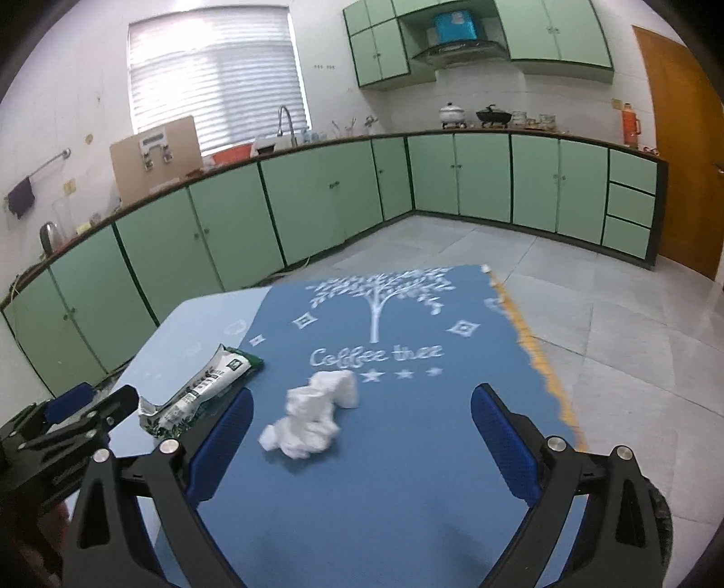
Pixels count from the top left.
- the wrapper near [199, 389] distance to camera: 22.4 cm
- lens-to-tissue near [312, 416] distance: 18.3 cm
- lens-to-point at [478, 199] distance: 194.9 cm
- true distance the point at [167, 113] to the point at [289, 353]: 207.2 cm
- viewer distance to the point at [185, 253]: 123.5 cm
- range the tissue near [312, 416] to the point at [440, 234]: 199.2 cm
